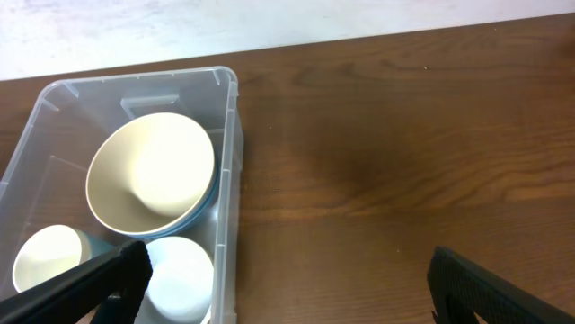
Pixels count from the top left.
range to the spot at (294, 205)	433 mm
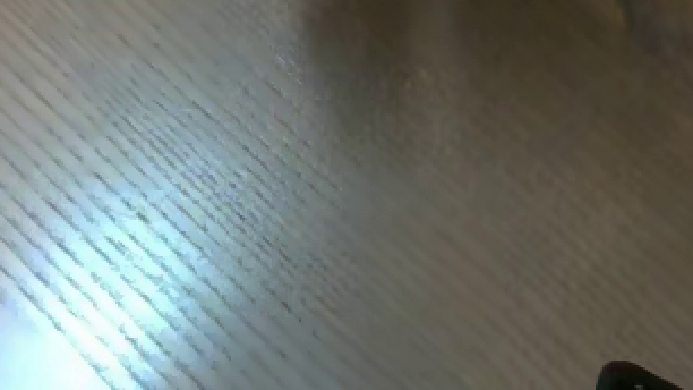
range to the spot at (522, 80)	210 mm
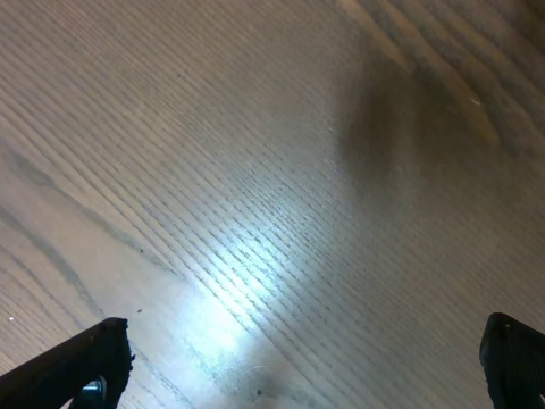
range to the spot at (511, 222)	190 mm
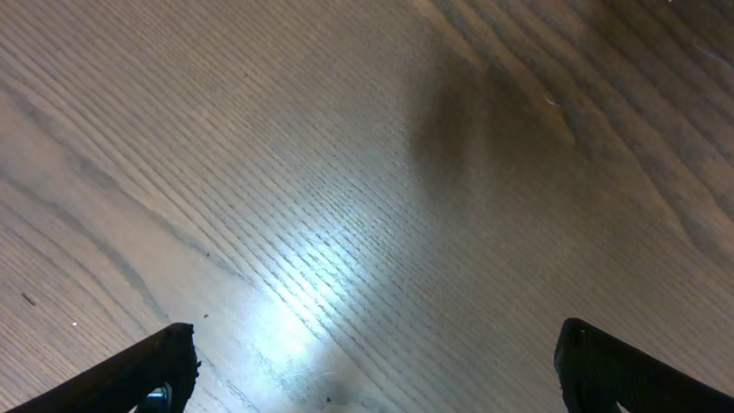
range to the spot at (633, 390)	67 mm
